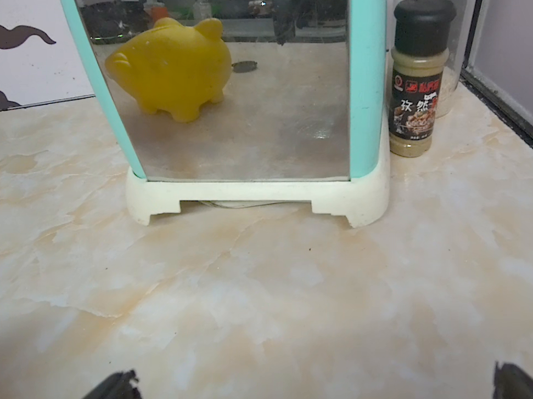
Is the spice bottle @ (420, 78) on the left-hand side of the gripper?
no
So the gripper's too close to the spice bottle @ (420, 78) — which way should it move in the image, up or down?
down
